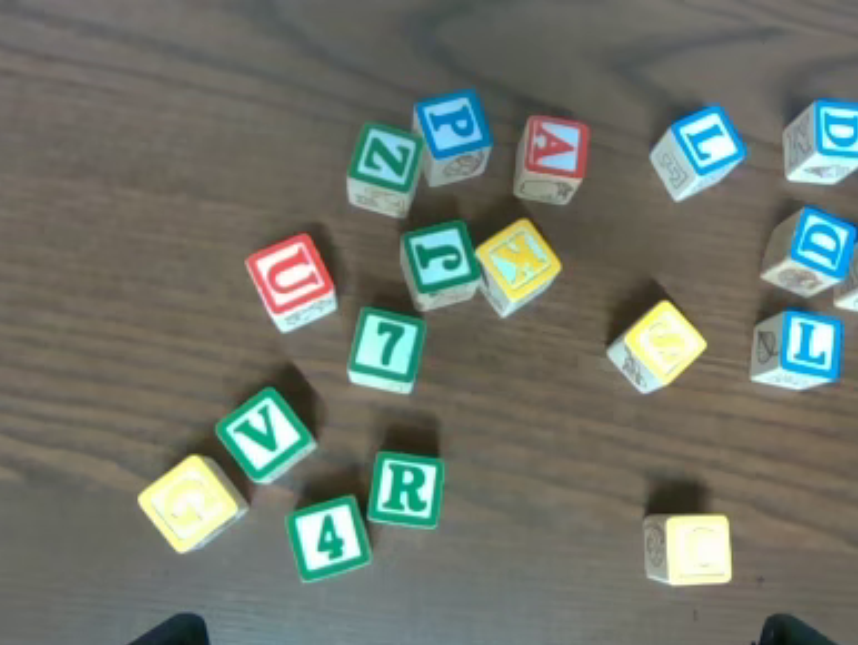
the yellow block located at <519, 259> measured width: 3 cm
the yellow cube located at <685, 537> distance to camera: 32 cm
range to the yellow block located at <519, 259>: 33 cm
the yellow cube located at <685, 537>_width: 4 cm
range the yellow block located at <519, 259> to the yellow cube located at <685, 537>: 15 cm
